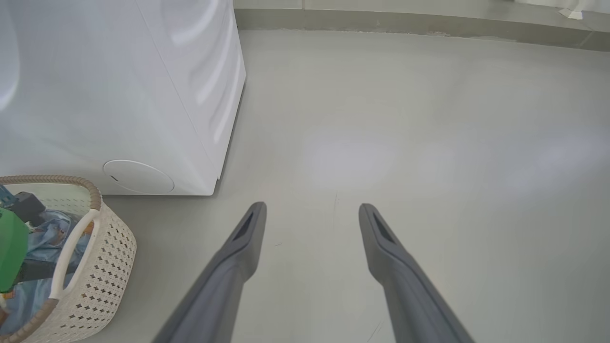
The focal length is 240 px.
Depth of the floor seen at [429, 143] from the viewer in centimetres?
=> around 53cm
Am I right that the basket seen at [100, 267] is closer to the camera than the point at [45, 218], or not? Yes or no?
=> yes
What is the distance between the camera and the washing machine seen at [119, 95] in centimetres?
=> around 25cm
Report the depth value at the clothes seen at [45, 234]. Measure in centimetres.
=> around 36cm
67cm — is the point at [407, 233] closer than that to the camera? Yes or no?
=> yes
